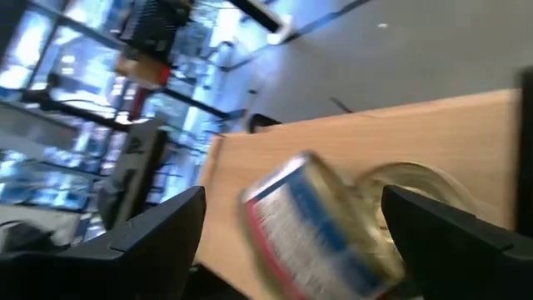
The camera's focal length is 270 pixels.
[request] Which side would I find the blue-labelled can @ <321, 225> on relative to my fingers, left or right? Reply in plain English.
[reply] To grasp the blue-labelled can @ <321, 225>, the jaws have to slide right.
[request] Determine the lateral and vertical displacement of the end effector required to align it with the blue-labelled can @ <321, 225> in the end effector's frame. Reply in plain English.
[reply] The sideways and vertical offset from the gripper's axis to the blue-labelled can @ <321, 225> is 0.7 in right and 1.3 in down.
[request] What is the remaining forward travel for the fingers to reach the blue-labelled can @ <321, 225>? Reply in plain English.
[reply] The axial distance from the jaws to the blue-labelled can @ <321, 225> is 1.0 in.
